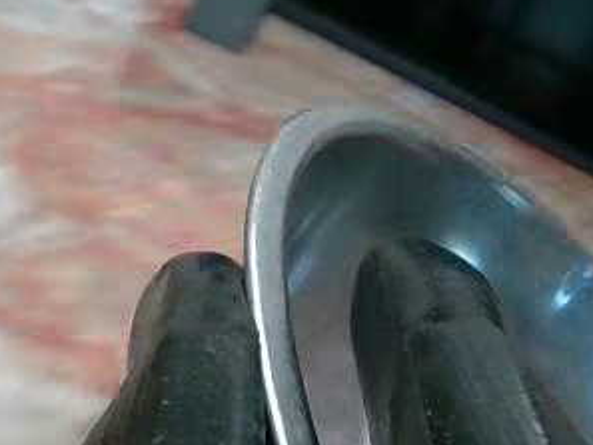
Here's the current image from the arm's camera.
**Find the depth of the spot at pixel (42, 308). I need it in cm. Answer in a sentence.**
The distance from the camera to the spot at pixel (42, 308) is 30.1 cm.

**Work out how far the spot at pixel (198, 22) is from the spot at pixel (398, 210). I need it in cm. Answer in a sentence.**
The direct distance between the spot at pixel (198, 22) and the spot at pixel (398, 210) works out to 60.0 cm.

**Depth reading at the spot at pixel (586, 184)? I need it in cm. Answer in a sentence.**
In camera coordinates, the spot at pixel (586, 184) has a depth of 88.7 cm.

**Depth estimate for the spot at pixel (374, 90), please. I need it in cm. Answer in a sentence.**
Measured from the camera, the spot at pixel (374, 90) is 82.9 cm away.

